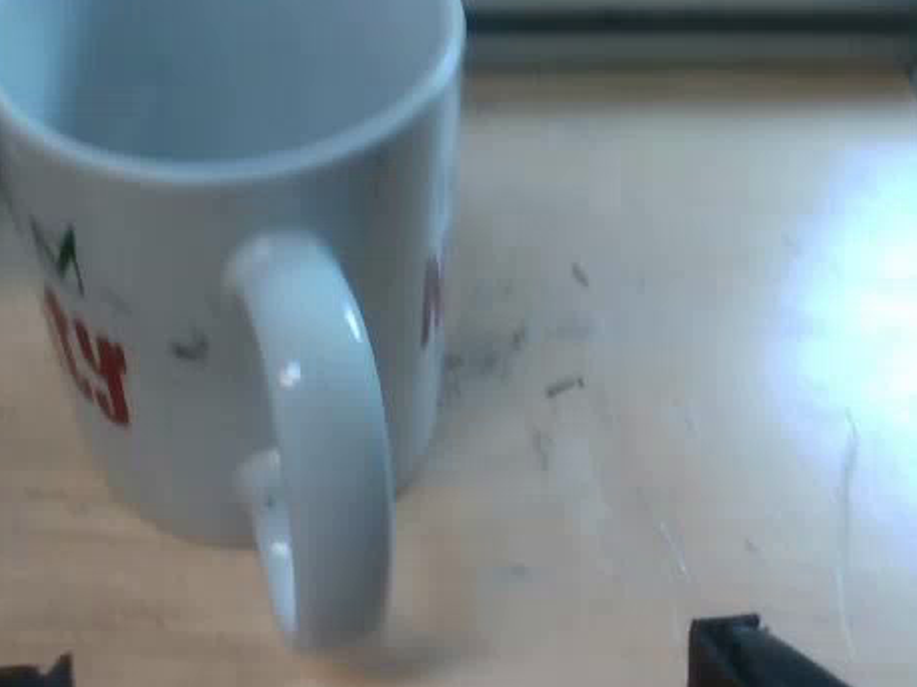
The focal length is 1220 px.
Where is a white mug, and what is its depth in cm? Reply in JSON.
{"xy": [203, 239], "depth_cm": 18.9}
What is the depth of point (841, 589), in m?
0.25
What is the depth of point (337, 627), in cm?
20.1
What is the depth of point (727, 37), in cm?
35.0
